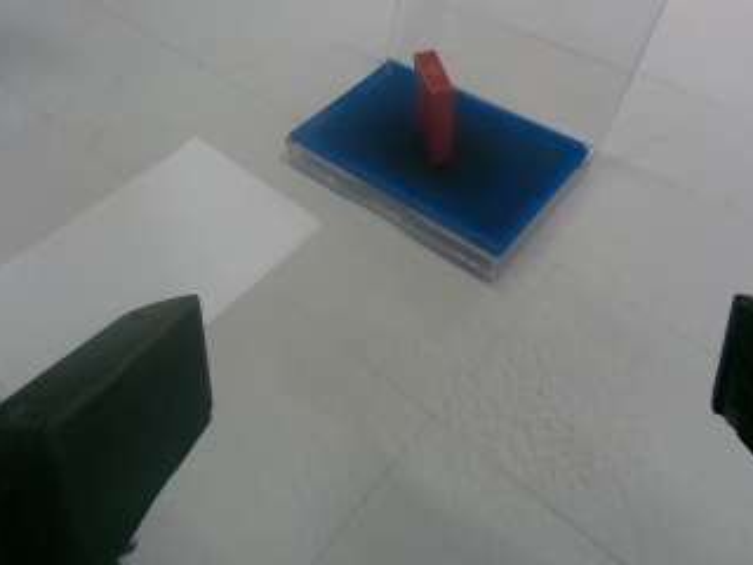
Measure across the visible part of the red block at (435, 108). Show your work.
Real size ≈ 5.1 cm
Edges: (432, 50), (439, 163)
Size in pixels = √((439 - 432)² + (163 - 50)²) = 113 px
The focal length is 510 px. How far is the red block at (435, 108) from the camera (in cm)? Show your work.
Distance = focal length × real size / size in pixels = 510 × 5.1 / 113 = 23.0 cm
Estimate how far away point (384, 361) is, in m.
0.212
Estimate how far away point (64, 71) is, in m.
0.343
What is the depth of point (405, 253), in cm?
24.3
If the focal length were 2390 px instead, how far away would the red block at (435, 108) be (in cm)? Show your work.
Distance = focal length × real size / size in pixels = 2390 × 5.1 / 113 = 107.9 cm
